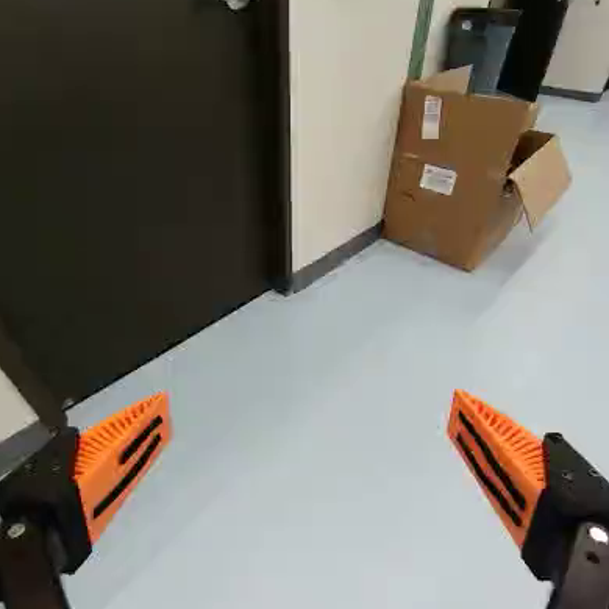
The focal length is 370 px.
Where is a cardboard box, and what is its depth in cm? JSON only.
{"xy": [472, 169], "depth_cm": 142.5}
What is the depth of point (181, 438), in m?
1.064
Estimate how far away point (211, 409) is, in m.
1.141
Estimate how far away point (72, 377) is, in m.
1.062
